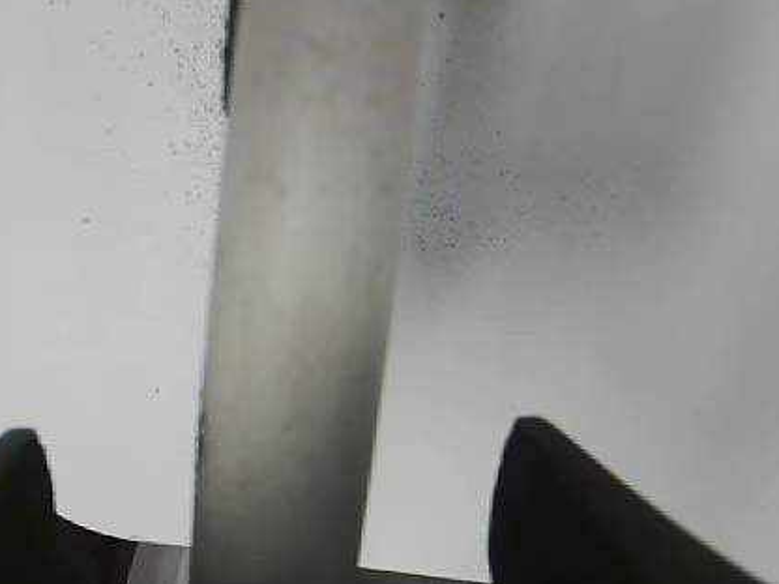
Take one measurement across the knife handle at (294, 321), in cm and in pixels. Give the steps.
Actual size ~ 1.8 cm
Endpoints: (210, 313), (387, 330)
Apparent size = sqrt((387 - 210)**2 + (330 - 313)**2) = 178 px
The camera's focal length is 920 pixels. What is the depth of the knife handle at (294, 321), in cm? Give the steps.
Depth = focal length * actual size / apparent size = 920 * 1.8 / 178 = 9.3 cm
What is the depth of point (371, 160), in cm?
8.3
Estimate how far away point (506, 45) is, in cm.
21.5
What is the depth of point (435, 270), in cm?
24.6
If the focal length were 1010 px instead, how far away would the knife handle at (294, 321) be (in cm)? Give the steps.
Depth = focal length * actual size / apparent size = 1010 * 1.8 / 178 = 10.2 cm
